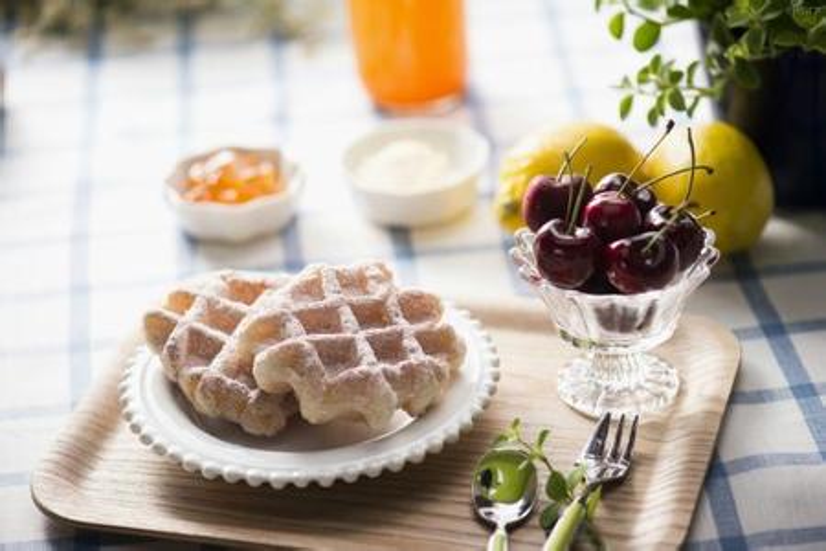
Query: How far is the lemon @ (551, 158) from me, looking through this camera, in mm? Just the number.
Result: 1220
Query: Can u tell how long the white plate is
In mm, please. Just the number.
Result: 173
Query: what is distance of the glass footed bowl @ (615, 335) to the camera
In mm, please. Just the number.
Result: 1055
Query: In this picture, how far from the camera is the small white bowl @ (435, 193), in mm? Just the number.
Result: 1294
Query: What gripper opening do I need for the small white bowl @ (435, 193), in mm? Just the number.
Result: 86
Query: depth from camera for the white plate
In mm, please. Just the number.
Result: 1055
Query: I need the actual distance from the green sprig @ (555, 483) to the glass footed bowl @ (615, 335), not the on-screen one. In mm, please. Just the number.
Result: 97
